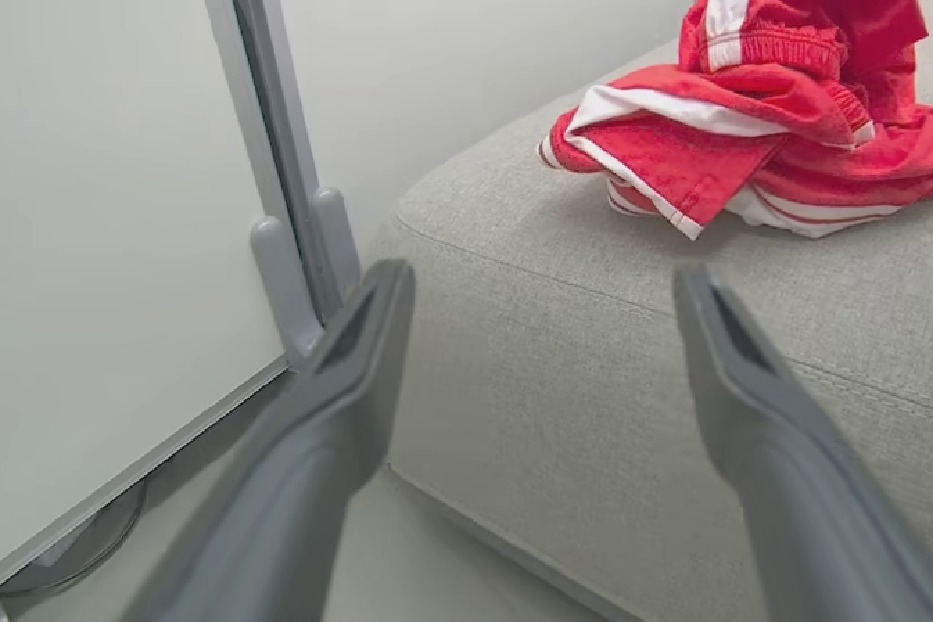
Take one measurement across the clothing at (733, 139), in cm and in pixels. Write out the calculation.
Actual size ≈ 20.6 cm
Edge pixels: (612, 207), (927, 32)
Size in pixels = √((927 − 612)² + (207 − 32)²) = 360 px
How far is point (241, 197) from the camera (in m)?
0.674
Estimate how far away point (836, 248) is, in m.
0.368
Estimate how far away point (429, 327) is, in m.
0.453
